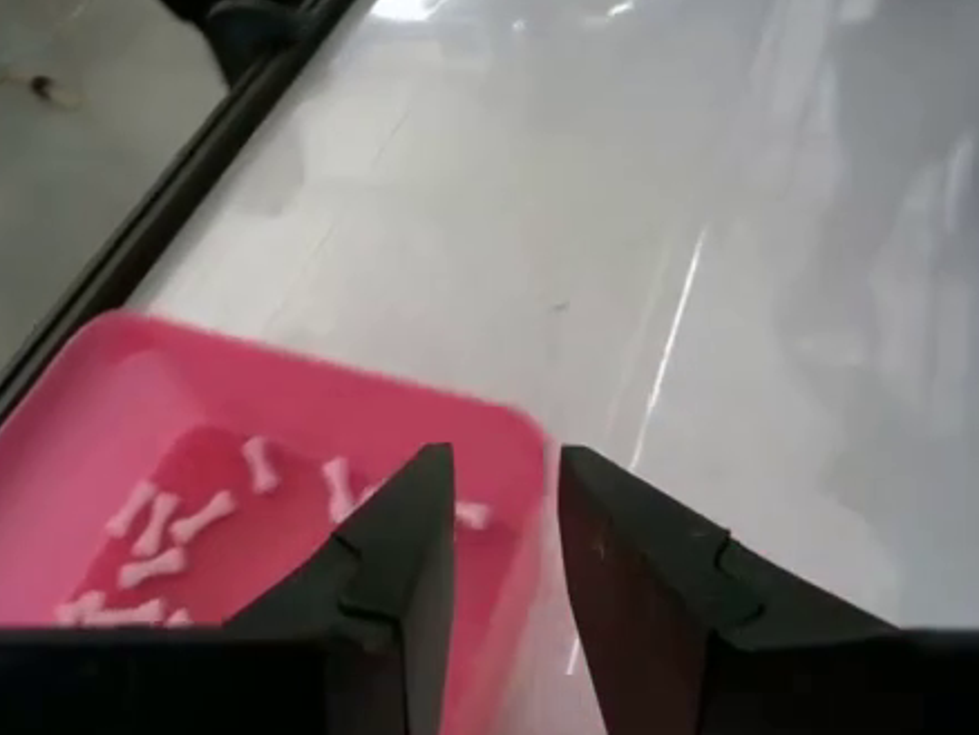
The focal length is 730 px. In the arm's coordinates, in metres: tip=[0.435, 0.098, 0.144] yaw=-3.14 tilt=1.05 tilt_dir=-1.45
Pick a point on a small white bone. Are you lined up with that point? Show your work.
Small white bone: at (184, 530)
Going straight down, the gripper lands at: (572, 709)
Error right in the picture ~ -0.139 m
Error up in the picture ~ 0.066 m
Picture right, in the arm's axes = (cos(yaw), sin(yaw)) = (cos(-3.14), sin(-3.14)) = (-1.000, -0.002)
Picture up, in the arm's axes = (-sin(yaw), cos(yaw)) = (0.002, -1.000)
Move = error right * picture right + error up * picture up = -0.139 * (-1.000, -0.002) + 0.066 * (0.002, -1.000) = (0.139, -0.066) m
New position = tip + move = (0.435, 0.098) + (0.139, -0.066) = (0.574, 0.032) m
Length of the move = sqrt(0.139**2 + (-0.066)**2) = 0.154 m
Lined up (within 0.02 m)? 0.154 >= 0.02, so no
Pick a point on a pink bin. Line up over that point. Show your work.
Pink bin: at (155, 392)
Going straight down, the gripper lands at: (572, 709)
Error right in the picture ~ -0.152 m
Error up in the picture ~ 0.116 m
Picture right, in the arm's axes = (cos(yaw), sin(yaw)) = (cos(-3.14), sin(-3.14)) = (-1.000, -0.002)
Picture up, in the arm's axes = (-sin(yaw), cos(yaw)) = (0.002, -1.000)
Move = error right * picture right + error up * picture up = -0.152 * (-1.000, -0.002) + 0.116 * (0.002, -1.000) = (0.152, -0.116) m
New position = tip + move = (0.435, 0.098) + (0.152, -0.116) = (0.587, -0.018) m
Length of the move = sqrt(0.152**2 + (-0.116)**2) = 0.191 m
Lined up before moving (within 0.02 m)? 0.191 >= 0.02, so no
